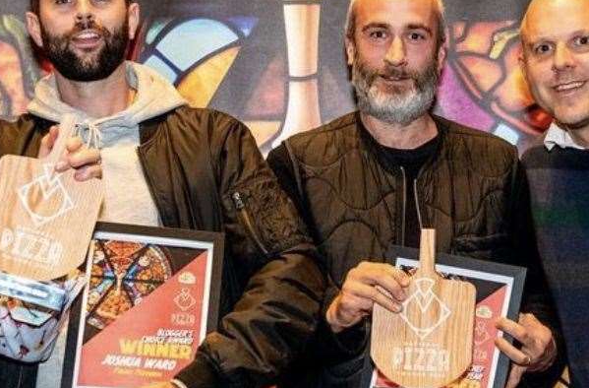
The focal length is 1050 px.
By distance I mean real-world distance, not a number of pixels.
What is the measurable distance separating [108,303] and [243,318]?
0.97ft

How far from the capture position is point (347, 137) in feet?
8.66

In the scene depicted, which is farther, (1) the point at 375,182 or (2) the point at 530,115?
(2) the point at 530,115

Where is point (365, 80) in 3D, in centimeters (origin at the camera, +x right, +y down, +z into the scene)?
(18, -28, 262)

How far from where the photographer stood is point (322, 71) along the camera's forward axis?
10.5ft

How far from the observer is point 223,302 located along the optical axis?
8.06 feet

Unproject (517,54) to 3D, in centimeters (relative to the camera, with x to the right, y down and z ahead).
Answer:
(68, -42, 318)

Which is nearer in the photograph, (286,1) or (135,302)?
(135,302)

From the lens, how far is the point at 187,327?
2.27 m

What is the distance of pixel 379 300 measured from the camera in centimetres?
227

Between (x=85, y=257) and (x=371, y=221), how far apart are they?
784 millimetres

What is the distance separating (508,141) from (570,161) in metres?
0.48

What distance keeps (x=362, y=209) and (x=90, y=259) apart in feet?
2.20

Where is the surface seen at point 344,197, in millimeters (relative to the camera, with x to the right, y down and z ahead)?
(122, 8, 2554)

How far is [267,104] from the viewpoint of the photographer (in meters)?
3.21

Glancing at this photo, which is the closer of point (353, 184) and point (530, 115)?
point (353, 184)

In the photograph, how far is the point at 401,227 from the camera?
2520 millimetres

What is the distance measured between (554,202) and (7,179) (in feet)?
4.05

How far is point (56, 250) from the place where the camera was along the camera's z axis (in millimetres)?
1942

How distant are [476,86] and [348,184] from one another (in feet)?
2.67

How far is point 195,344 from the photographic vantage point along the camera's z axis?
2.28 metres
